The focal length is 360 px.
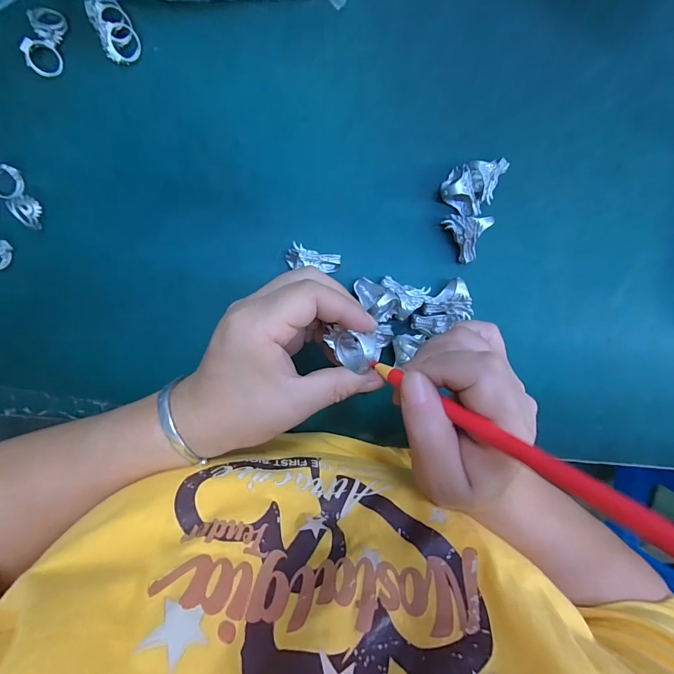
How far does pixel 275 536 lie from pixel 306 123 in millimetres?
276

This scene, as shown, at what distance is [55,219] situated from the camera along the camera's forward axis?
0.26 metres

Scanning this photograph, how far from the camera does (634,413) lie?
1.100ft

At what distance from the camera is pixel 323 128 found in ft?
0.91

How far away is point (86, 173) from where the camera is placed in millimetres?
260

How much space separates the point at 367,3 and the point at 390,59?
42 millimetres

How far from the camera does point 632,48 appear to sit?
12.16 inches

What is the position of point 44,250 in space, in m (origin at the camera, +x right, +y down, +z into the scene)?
(-0.210, -0.062, 0.262)

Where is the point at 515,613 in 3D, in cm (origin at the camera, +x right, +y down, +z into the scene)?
(7.6, 11.8, 15.5)

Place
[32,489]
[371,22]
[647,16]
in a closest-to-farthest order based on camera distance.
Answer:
1. [32,489]
2. [371,22]
3. [647,16]

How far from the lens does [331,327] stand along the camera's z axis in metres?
0.21

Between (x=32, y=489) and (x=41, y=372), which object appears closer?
(x=32, y=489)

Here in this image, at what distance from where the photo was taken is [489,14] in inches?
11.32

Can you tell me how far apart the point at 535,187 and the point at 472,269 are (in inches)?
3.52

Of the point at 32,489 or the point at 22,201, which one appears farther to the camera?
the point at 22,201

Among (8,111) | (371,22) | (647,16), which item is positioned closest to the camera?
(8,111)

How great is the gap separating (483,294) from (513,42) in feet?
0.66

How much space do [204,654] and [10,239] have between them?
0.940 feet

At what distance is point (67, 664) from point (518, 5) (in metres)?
0.46

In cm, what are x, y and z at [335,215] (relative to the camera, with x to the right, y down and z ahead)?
(-0.1, -9.5, 28.5)

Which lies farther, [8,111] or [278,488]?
[8,111]

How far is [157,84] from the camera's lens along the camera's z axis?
0.26 metres

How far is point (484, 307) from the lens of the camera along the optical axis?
30.9cm
